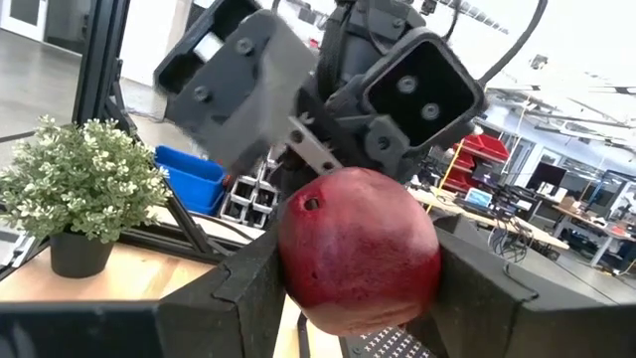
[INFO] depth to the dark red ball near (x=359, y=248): 78 millimeters.
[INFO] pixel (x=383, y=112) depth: 166 millimeters.
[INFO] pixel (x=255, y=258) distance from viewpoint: 77 millimeters.
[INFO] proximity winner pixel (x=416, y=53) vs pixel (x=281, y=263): Pixel (x=281, y=263).
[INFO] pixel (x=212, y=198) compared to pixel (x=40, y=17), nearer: Pixel (x=212, y=198).
